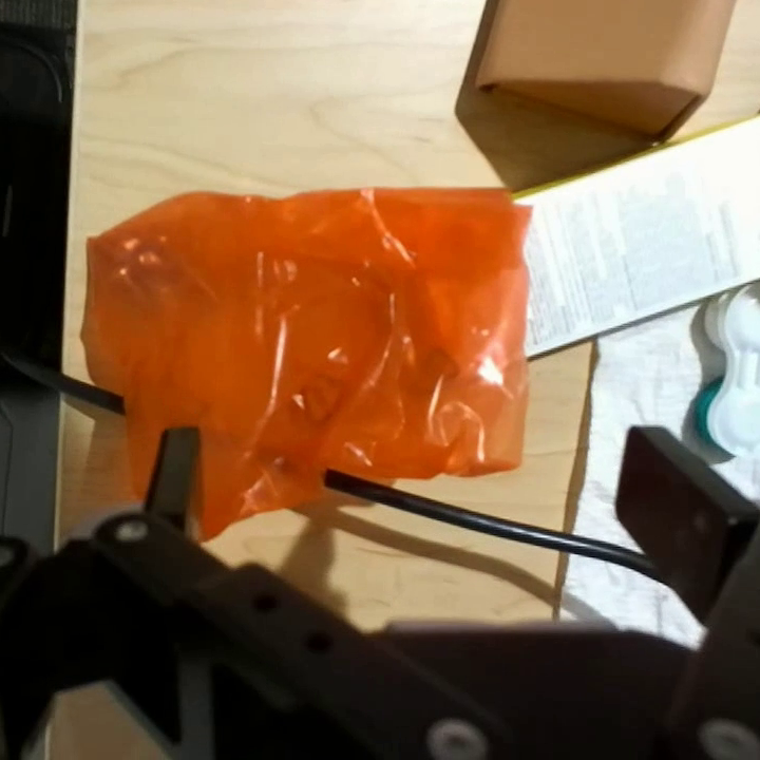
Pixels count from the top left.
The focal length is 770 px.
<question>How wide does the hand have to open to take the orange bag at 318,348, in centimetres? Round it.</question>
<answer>10</answer>
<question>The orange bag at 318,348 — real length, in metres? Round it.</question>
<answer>0.15</answer>
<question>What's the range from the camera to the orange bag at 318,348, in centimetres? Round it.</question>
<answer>23</answer>
